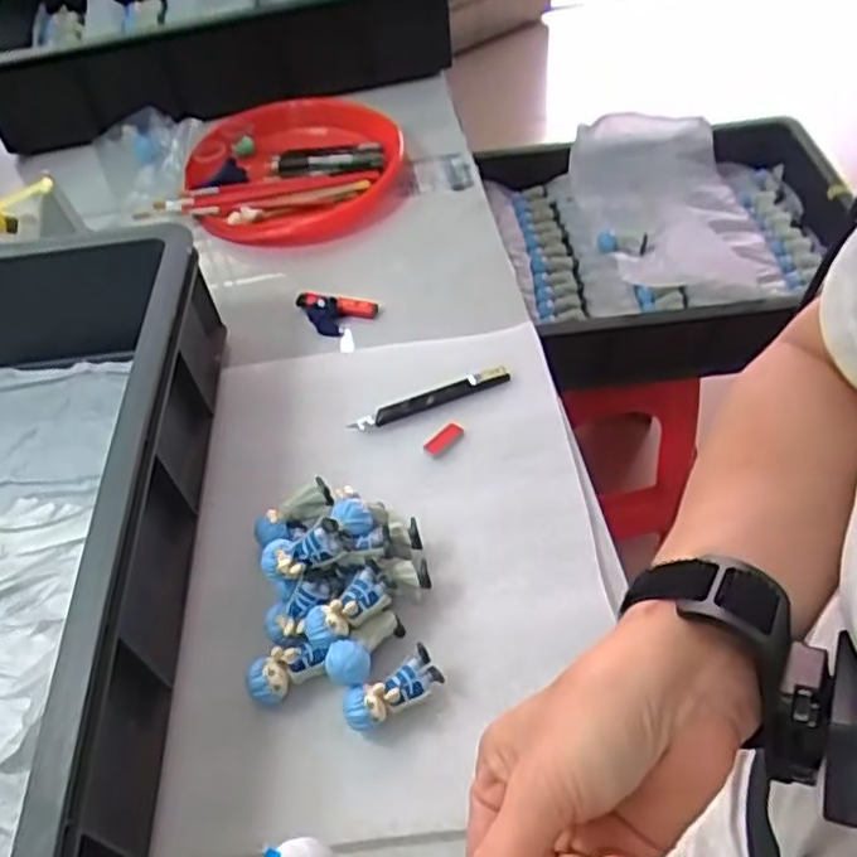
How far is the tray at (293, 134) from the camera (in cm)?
90.8
